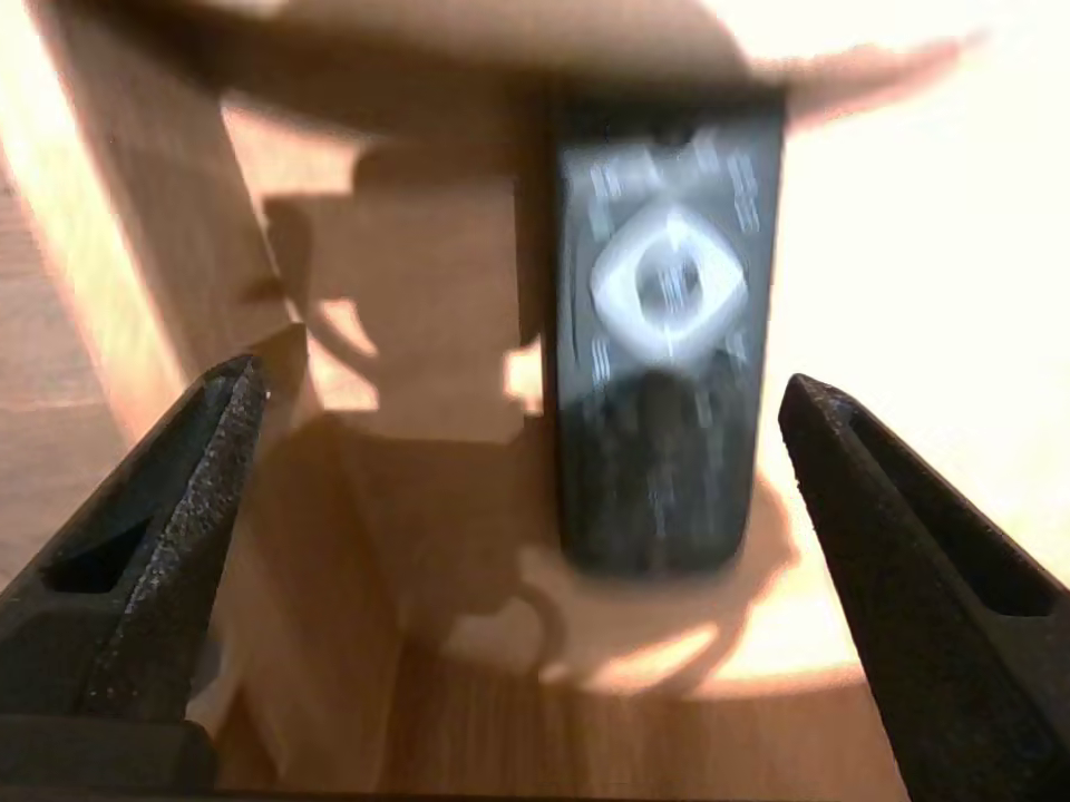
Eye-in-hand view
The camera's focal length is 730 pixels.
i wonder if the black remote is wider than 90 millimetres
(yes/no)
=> no
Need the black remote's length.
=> 111 millimetres
